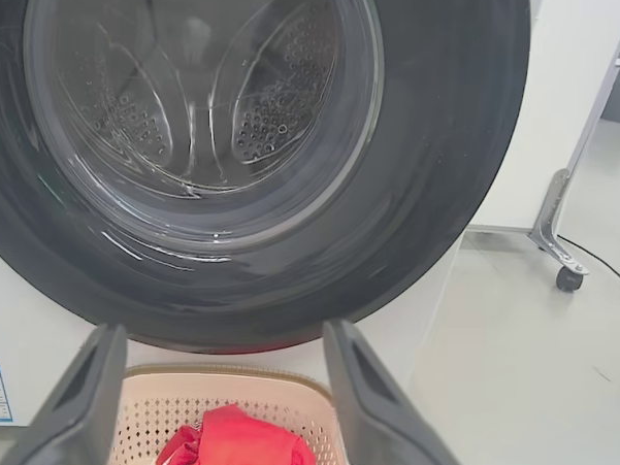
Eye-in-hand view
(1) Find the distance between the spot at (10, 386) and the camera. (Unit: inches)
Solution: 22.1 in
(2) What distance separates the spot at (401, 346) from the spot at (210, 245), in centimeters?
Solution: 26.5 cm
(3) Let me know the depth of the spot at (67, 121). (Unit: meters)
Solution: 0.462 m
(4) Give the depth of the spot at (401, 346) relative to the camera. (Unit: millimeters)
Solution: 613 mm
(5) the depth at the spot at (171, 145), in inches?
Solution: 20.1 in
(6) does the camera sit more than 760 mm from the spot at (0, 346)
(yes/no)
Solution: no
